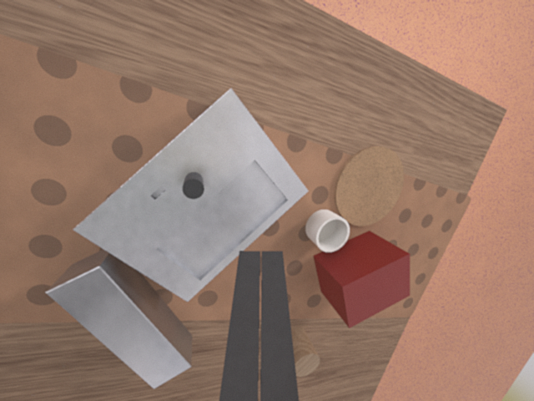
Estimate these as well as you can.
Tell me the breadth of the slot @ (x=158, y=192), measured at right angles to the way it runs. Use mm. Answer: 4mm
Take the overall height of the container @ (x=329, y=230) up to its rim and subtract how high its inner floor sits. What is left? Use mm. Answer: 21mm
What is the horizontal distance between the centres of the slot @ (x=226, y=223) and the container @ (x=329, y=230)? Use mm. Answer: 118mm
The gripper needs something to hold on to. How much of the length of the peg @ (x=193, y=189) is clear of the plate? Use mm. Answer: 25mm
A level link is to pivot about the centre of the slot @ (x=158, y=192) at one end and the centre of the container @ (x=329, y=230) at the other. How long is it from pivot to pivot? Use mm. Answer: 172mm
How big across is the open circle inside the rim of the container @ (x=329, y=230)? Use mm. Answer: 36mm
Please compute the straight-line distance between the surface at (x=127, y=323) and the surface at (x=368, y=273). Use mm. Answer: 222mm
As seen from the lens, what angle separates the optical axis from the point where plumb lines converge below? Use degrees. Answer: 25°
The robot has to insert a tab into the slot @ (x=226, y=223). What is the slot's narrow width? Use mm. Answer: 46mm
